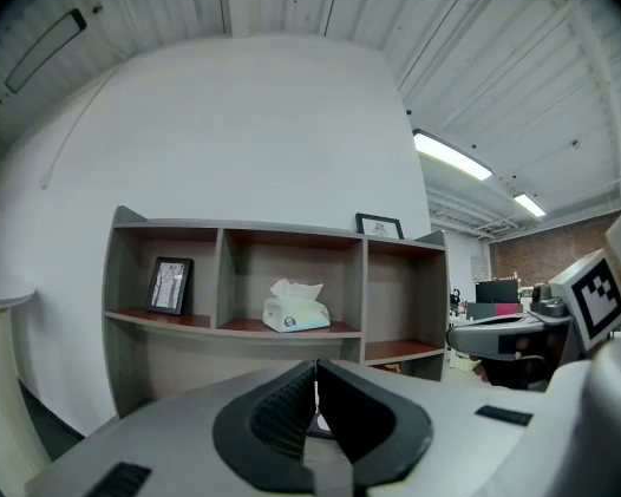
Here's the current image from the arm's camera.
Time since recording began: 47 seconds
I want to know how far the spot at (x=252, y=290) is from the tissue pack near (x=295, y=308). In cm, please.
15.9

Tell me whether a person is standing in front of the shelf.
No, nobody is there.

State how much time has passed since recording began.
47 seconds have passed since recording began.

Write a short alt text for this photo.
A robot gripper faces a grey shelf unit holding framed pictures and a pack of tissues in a white-walled room.

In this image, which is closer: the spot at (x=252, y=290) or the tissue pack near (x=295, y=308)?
tissue pack near (x=295, y=308)

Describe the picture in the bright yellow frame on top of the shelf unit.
The frame on top of the shelf unit is black, not yellow, and it holds a pale picture that's hard to make out.

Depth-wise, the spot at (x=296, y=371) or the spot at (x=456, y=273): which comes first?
spot at (x=296, y=371)

